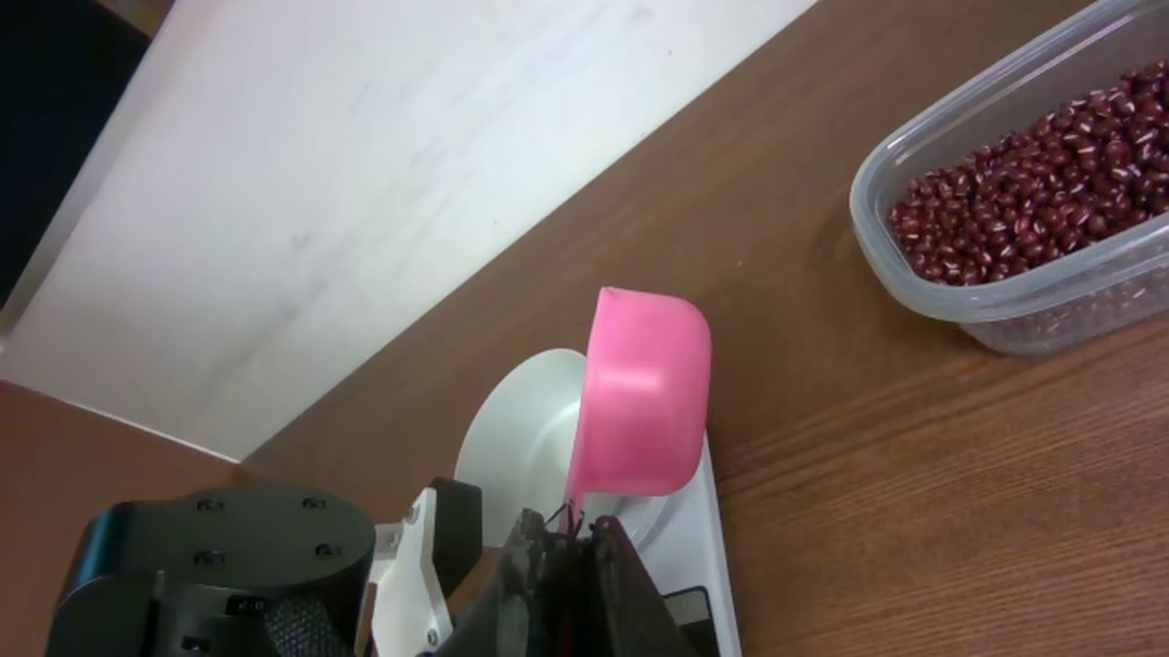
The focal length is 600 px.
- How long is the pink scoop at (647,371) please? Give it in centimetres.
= 3.7
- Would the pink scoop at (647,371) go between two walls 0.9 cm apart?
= no
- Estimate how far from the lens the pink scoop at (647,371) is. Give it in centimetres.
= 10.4
